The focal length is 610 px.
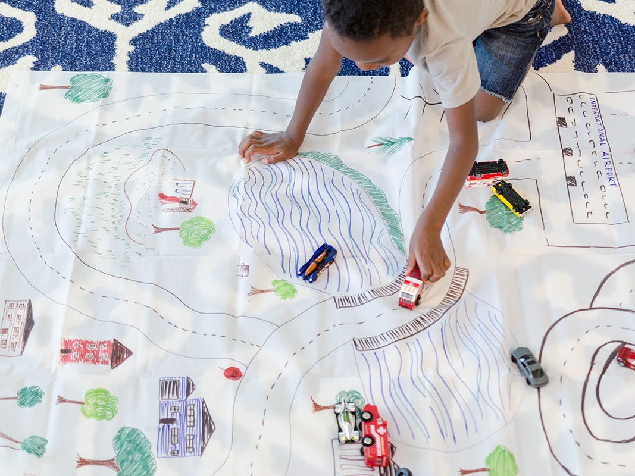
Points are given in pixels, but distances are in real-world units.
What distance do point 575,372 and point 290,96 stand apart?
0.69 metres

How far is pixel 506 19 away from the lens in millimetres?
1001

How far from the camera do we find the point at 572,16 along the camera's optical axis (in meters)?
1.32

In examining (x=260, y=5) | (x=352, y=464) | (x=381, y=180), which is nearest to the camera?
(x=352, y=464)

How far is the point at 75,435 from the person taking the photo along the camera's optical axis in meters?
0.84

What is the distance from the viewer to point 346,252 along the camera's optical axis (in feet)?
3.29

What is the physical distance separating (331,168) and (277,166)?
0.32ft

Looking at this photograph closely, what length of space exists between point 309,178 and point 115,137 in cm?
36

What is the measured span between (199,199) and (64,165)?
0.25 metres

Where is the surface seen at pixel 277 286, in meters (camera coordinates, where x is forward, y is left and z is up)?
(0.97, 0.06, -0.08)

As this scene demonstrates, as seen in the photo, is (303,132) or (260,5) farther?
(260,5)

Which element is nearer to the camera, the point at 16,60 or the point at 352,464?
the point at 352,464

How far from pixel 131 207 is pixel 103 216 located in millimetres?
48

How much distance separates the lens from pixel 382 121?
1.14 m

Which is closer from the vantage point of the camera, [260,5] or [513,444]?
[513,444]

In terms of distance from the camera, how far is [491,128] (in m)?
1.13

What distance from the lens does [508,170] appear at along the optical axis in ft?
3.50

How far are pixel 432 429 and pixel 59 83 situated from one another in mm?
926

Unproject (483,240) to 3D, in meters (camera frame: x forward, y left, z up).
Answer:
(1.00, -0.27, 0.00)

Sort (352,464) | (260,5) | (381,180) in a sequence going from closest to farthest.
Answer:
1. (352,464)
2. (381,180)
3. (260,5)

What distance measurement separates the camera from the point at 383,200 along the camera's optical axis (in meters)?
1.05

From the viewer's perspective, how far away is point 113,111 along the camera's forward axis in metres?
1.15

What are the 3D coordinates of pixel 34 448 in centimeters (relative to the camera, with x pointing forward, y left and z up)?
(84, 38, -29)
